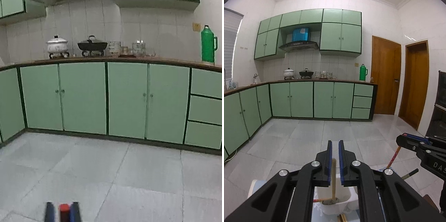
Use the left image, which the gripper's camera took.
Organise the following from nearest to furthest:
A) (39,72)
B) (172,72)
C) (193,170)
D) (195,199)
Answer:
(195,199) → (193,170) → (172,72) → (39,72)

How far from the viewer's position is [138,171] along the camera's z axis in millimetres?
1547

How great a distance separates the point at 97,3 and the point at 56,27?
588mm

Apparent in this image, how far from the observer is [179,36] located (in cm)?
214.0

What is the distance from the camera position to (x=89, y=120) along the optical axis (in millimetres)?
2068

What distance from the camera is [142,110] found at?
1.908 metres

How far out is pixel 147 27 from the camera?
7.215 feet

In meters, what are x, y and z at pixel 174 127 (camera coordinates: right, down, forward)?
(0.578, 0.126, 1.874)

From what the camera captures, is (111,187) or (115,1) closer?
(111,187)

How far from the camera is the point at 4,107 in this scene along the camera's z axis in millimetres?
1886

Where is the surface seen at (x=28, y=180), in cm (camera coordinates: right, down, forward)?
(-58.6, 49.0, 138.2)

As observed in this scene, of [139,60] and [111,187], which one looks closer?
[111,187]

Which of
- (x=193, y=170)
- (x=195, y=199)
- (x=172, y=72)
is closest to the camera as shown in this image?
(x=195, y=199)

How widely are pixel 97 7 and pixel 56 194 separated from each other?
201.9cm

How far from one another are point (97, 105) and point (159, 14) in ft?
4.050

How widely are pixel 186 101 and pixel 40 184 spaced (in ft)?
4.466

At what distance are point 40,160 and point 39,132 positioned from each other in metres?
0.672

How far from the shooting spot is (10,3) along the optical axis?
6.486ft

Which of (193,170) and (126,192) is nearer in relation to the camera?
(126,192)

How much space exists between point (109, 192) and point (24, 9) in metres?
1.977

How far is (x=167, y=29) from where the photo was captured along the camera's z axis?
7.050 feet

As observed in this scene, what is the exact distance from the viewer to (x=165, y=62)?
5.705 feet

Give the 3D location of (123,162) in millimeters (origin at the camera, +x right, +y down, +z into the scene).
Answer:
(107, 404, 1676)
